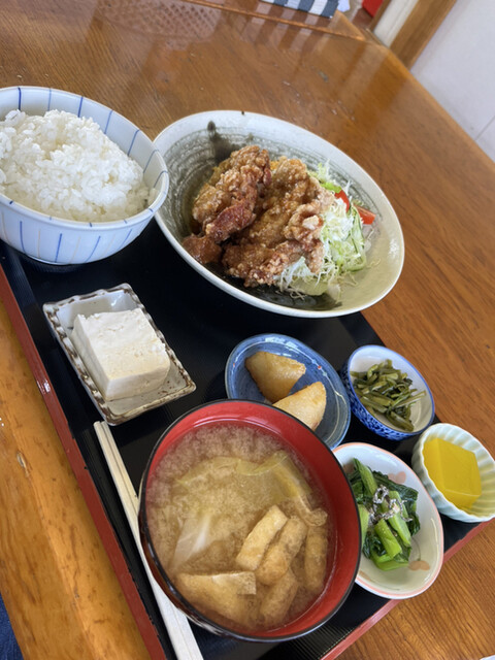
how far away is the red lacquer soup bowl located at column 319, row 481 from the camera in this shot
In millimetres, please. Roughly 381 mm.
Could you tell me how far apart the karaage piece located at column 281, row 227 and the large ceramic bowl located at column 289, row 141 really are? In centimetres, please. They're about 12.1 cm apart.
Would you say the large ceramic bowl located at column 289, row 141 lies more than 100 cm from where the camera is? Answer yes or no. no
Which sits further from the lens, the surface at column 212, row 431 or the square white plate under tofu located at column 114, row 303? The square white plate under tofu located at column 114, row 303 is further.
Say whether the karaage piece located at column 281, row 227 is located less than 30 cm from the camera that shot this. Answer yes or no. no
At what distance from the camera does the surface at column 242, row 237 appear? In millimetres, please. That's 518 mm.
